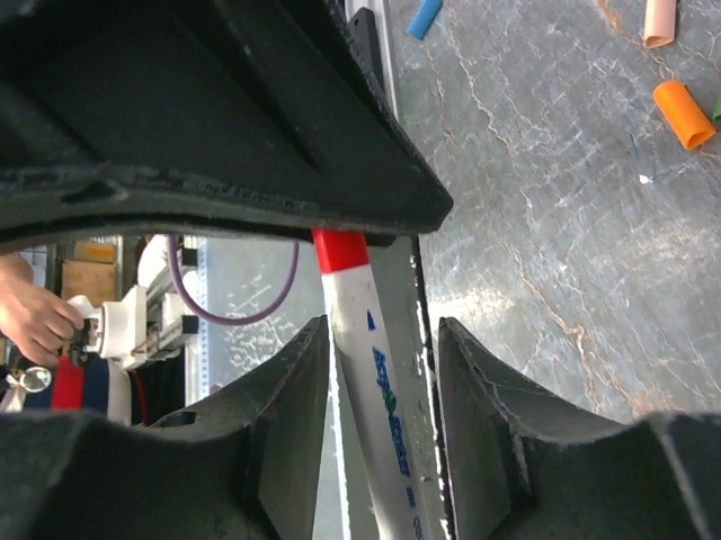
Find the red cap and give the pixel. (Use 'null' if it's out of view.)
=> [339, 250]
